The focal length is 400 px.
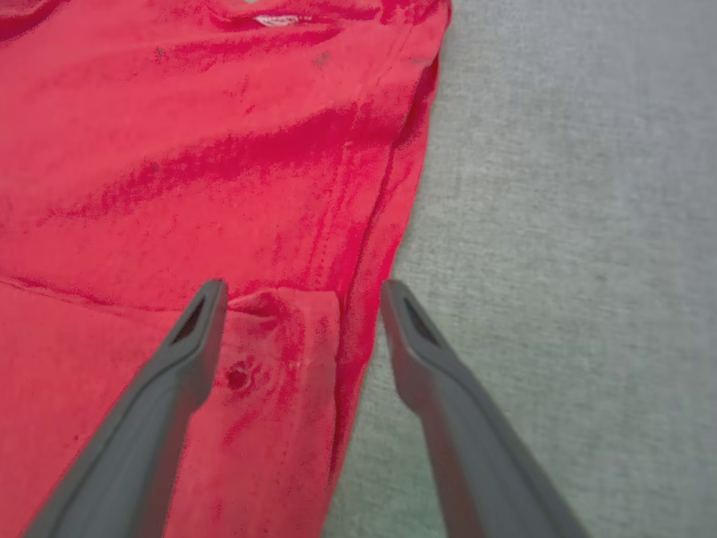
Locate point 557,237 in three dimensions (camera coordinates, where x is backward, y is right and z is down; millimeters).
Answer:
(-138, 64, -10)

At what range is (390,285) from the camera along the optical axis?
101 millimetres

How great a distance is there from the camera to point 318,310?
0.388 feet

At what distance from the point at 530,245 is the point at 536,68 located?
0.275 feet

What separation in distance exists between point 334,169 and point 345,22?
73 mm

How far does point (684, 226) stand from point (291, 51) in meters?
0.157

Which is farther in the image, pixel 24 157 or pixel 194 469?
pixel 24 157

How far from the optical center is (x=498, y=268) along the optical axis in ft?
0.435

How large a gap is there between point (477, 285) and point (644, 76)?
0.398 feet

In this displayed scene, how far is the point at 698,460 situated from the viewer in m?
0.116

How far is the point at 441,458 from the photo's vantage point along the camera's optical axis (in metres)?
0.073

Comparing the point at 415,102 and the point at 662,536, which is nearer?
the point at 662,536

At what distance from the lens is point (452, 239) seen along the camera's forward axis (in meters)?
0.136

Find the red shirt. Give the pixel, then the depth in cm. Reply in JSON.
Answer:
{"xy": [147, 144], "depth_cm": 14.3}

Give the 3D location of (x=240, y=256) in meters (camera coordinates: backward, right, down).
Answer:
(-0.127, -0.039, -0.004)

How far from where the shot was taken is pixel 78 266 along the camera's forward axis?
124mm

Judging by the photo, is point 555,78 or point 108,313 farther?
point 555,78

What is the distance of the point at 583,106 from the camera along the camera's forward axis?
0.533 feet
